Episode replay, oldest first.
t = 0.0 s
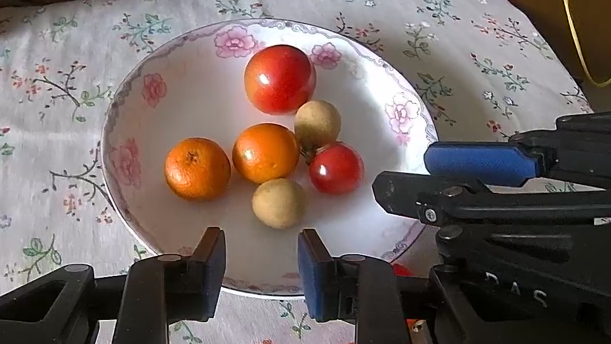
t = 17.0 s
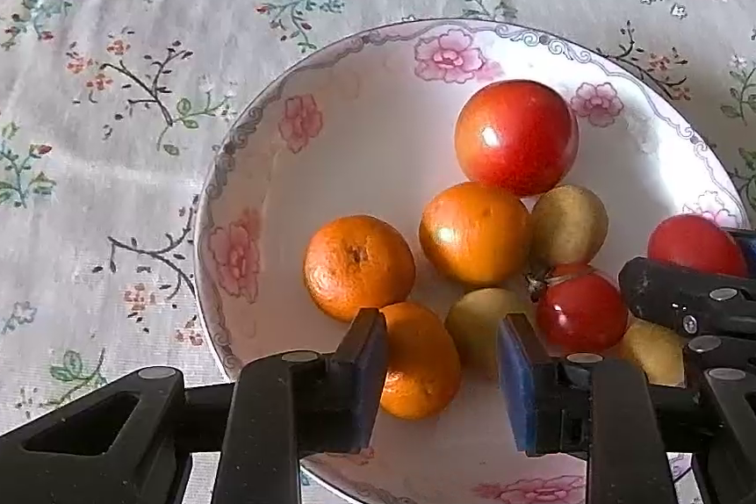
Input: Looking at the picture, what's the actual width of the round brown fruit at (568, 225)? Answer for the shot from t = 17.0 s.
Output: 2.6 cm wide.
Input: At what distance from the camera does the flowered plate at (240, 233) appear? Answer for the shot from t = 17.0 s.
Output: About 19.9 cm.
